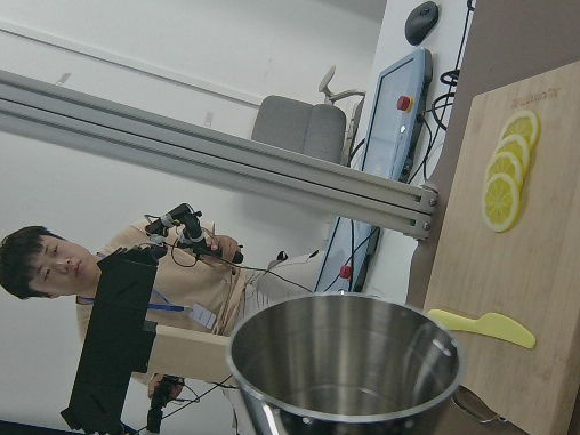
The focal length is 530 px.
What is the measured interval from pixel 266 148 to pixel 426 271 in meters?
0.25

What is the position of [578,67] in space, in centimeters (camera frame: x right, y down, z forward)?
(25.9, -13.5, 47.8)

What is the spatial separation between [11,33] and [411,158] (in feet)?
6.91

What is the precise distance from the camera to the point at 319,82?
2724 mm

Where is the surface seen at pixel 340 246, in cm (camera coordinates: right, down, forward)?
(11.8, 6.6, 122.7)

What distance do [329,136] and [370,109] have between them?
118.8cm

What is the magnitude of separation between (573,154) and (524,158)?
0.06 m

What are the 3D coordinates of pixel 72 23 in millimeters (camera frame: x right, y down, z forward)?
(-988, -882, 2441)

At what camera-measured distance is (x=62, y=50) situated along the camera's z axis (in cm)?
242.3

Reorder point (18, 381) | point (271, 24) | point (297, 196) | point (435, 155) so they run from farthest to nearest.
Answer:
1. point (271, 24)
2. point (18, 381)
3. point (435, 155)
4. point (297, 196)

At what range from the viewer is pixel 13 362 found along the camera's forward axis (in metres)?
2.31

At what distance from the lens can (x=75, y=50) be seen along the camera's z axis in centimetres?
242.9

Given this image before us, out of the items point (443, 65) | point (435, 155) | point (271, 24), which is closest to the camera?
point (435, 155)

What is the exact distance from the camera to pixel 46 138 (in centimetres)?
59.0

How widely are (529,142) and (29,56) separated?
2422 mm

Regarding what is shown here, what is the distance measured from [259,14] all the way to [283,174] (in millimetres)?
2231

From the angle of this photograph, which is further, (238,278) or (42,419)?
(42,419)

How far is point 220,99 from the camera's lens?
101.97 inches

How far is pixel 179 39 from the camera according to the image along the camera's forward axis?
255.5 cm

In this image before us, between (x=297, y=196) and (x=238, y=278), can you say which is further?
(x=238, y=278)

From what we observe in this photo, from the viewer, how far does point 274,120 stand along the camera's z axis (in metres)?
2.52

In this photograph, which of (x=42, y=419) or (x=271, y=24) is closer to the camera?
(x=42, y=419)

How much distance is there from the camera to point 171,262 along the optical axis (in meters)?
1.72
